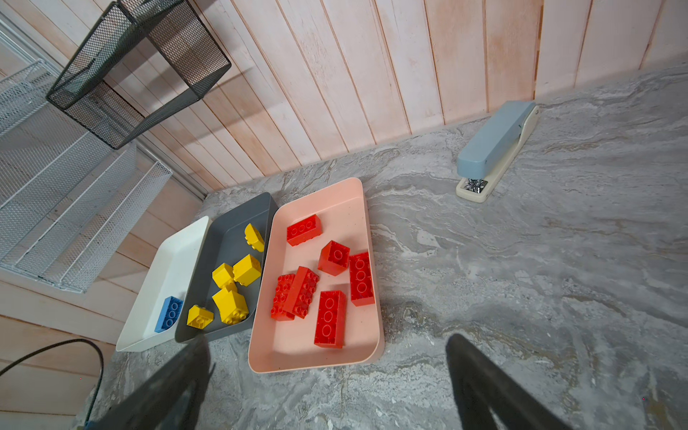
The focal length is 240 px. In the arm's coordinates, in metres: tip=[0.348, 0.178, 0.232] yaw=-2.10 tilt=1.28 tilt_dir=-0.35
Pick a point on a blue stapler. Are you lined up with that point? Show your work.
Blue stapler: at (488, 154)
Going straight down, the gripper lands at: (434, 410)
Error right in the picture ~ 0.142 m
Error up in the picture ~ 0.216 m
Picture right, in the arm's axes = (cos(yaw), sin(yaw)) = (cos(-2.10), sin(-2.10)) = (-0.505, -0.863)
Picture up, in the arm's axes = (-sin(yaw), cos(yaw)) = (0.863, -0.505)
Move = error right * picture right + error up * picture up = 0.142 * (-0.505, -0.863) + 0.216 * (0.863, -0.505) = (0.115, -0.232) m
Goal = tip + move = (0.348, 0.178) + (0.115, -0.232) = (0.463, -0.054) m
Distance to move = sqrt(0.115**2 + (-0.232)**2) = 0.259 m
Lined up (within 0.02 m)? 0.259 >= 0.02, so no
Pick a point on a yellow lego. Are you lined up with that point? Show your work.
Yellow lego: at (230, 302)
Going straight down, the gripper lands at: (434, 410)
Error right in the picture ~ -0.281 m
Error up in the picture ~ 0.148 m
Picture right, in the arm's axes = (cos(yaw), sin(yaw)) = (cos(-2.10), sin(-2.10)) = (-0.505, -0.863)
Picture up, in the arm's axes = (-sin(yaw), cos(yaw)) = (0.863, -0.505)
Move = error right * picture right + error up * picture up = -0.281 * (-0.505, -0.863) + 0.148 * (0.863, -0.505) = (0.270, 0.168) m
Goal = tip + move = (0.348, 0.178) + (0.270, 0.168) = (0.618, 0.346) m
Distance to move = sqrt(0.270**2 + 0.168**2) = 0.318 m
Lined up (within 0.02 m)? 0.318 >= 0.02, so no
